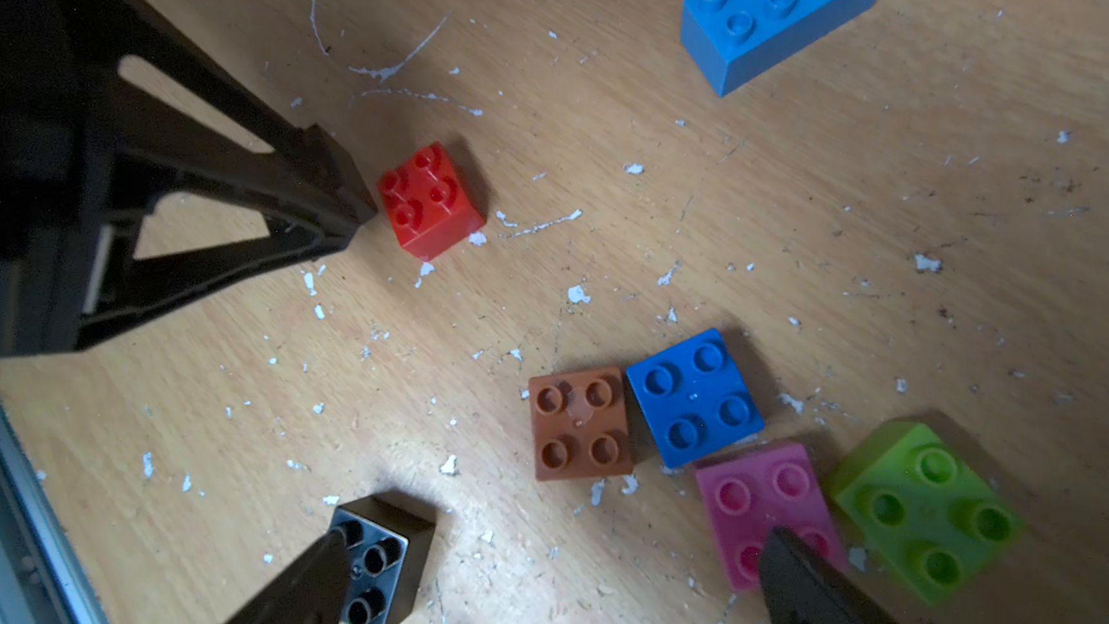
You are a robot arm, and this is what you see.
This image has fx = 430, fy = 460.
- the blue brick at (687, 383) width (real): 31 mm
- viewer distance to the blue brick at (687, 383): 135 mm
